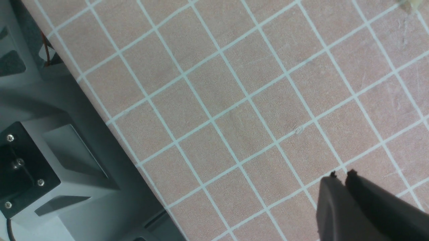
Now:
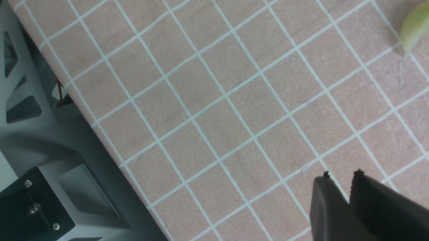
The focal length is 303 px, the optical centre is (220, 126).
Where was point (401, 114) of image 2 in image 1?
[402, 77]
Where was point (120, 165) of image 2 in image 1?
[108, 122]
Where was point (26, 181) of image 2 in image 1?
[8, 136]
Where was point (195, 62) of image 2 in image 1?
[188, 12]
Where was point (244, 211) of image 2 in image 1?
[235, 171]
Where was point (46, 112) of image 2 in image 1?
[31, 69]
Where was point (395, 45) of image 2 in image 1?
[402, 1]
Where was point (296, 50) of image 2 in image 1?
[297, 3]
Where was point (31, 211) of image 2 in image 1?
[14, 166]
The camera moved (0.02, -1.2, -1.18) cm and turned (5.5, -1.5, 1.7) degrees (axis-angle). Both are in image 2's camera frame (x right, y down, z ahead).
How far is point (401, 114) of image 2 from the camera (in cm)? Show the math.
In image 1: (402, 77)
Lens distortion: small
With the camera's turn undone = (402, 77) rotated by (-5.5, 1.5, -1.7) degrees = (410, 100)
Disparity in y = 100 − 114 = -14 px
Pixels from centre = 100 − 126 = -26 px
Depth = (focal length × move down − pixels from centre × move ahead) ÷ disparity = (303 × (-1.2) − (-26) × (-1.18)) ÷ (-14) = (-363.6 − 30.68) ÷ (-14) = -394.28 ÷ (-14) = 28.2 cm
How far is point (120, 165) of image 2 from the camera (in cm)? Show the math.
In image 1: (108, 122)
Lens distortion: small
With the camera's turn undone = (108, 122) rotated by (-5.5, 1.5, -1.7) degrees = (117, 154)
Disparity in y = 154 − 165 = -11 px
Pixels from centre = 154 − 126 = 28 px
Depth = (focal length × move down − pixels from centre × move ahead) ÷ disparity = (303 × (-1.2) − 28 × (-1.18)) ÷ (-11) = (-363.6 − (-33.04)) ÷ (-11) = -330.56 ÷ (-11) = 30.1 cm
